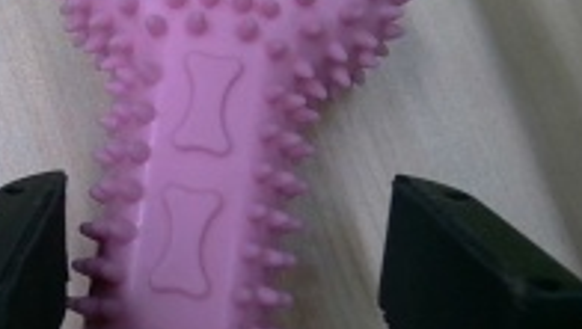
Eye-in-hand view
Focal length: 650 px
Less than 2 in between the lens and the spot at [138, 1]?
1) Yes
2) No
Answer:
2) No
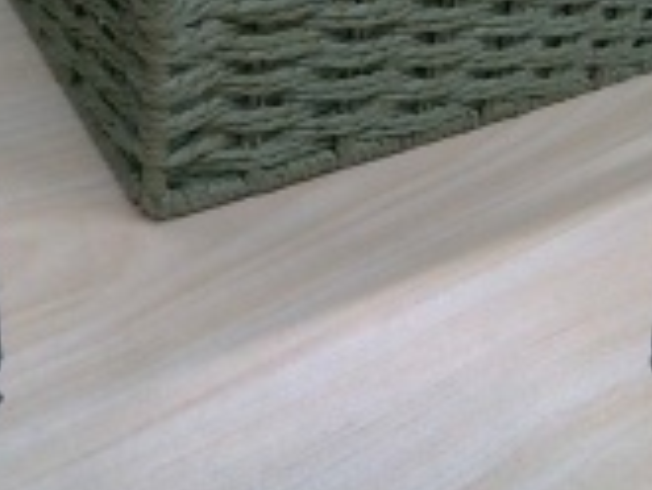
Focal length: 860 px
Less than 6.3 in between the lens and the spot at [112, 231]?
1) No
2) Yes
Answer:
1) No
